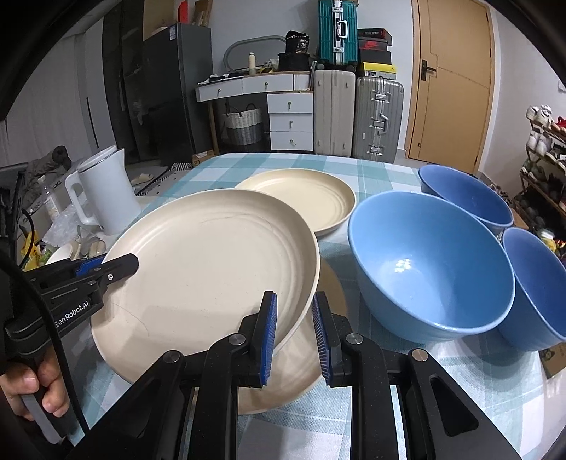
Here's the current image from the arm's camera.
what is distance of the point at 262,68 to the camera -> It's roughly 1.41 metres from the lens.
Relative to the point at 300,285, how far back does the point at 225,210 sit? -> Roughly 0.07 metres farther from the camera.
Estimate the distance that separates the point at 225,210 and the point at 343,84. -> Best guess: 1.70 metres.
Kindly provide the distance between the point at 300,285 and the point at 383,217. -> Straight line: 0.14 metres.
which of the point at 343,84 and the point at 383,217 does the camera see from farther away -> The point at 343,84 is the more distant one.
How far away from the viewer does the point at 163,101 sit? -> About 1.57 metres from the camera.
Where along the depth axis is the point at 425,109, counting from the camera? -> That's 1.66 metres.
